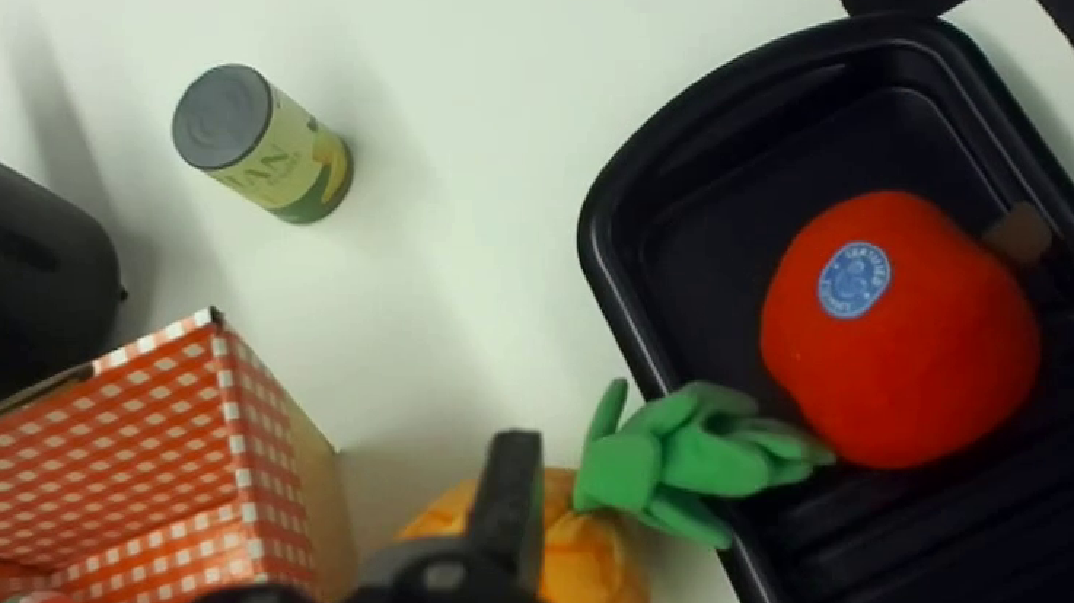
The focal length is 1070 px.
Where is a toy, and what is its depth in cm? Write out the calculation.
Location: (896, 332)
Edge pixels: (797, 235), (991, 428)
Size in pixels = sqrt((991 - 797)^2 + (428 - 235)^2) = 274 px
Actual size: about 7.9 cm
Depth = focal length * actual size / size in pixels = 1070 * 7.9 / 274 = 30.9 cm
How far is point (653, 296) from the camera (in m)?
0.387
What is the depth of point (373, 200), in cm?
44.2
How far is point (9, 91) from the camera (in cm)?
51.6
